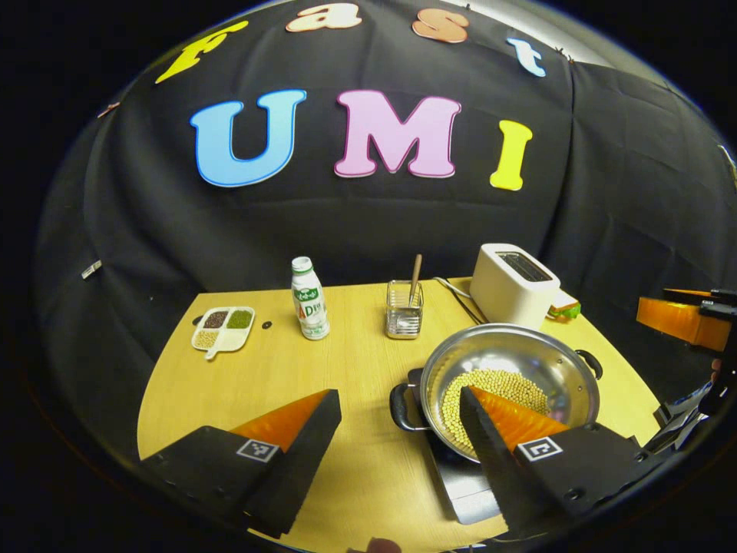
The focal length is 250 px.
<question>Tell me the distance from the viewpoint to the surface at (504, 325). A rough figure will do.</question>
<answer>About 36 centimetres.</answer>
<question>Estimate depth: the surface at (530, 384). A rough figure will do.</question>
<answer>About 31 centimetres.</answer>
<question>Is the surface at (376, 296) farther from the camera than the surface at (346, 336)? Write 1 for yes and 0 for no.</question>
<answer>1</answer>
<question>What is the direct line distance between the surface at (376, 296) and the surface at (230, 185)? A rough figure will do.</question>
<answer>About 56 centimetres.</answer>
